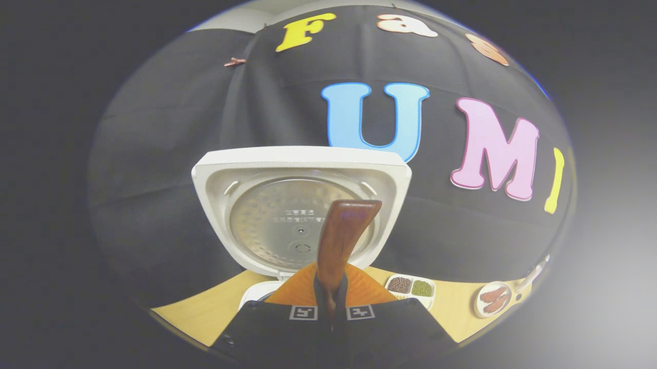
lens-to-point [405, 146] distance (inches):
16.1
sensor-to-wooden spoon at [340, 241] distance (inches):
3.4
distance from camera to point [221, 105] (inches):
16.8
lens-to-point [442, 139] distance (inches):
14.0
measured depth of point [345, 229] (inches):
3.3
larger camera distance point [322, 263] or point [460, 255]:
point [460, 255]
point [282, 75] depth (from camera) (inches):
15.3
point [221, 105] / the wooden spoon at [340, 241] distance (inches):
25.5
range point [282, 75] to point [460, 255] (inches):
36.7
